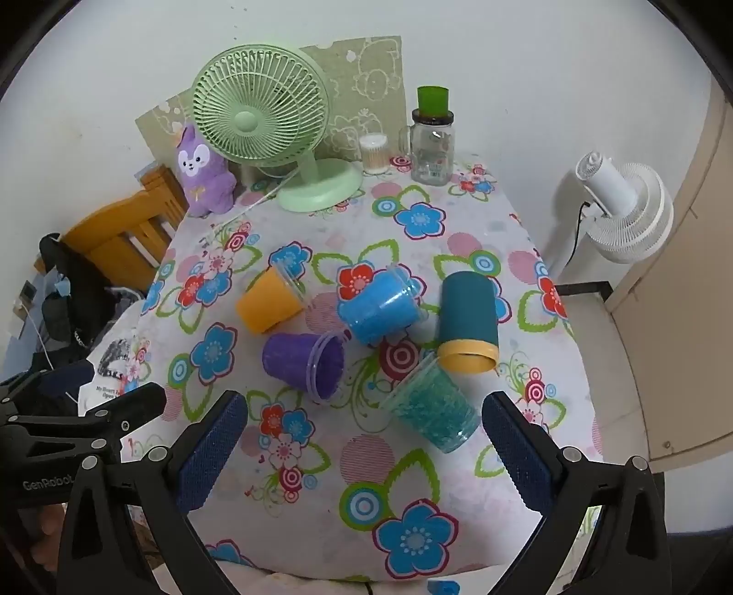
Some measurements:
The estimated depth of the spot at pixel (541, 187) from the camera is 62.2 centimetres.
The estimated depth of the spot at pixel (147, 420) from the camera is 10.8 centimetres.
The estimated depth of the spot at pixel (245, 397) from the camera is 32.3 centimetres.
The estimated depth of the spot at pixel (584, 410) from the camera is 25.1 centimetres.
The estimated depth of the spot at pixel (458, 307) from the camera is 29.2 centimetres.
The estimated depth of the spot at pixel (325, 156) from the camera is 56.2 centimetres.
